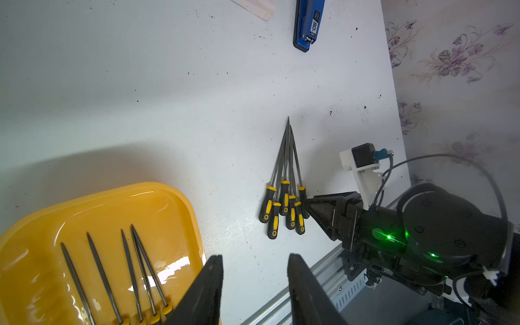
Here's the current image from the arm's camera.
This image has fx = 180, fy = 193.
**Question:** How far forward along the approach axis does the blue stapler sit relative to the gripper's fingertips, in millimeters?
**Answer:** 346 mm

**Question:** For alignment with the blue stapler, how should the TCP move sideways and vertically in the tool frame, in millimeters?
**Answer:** right by 91 mm; up by 128 mm

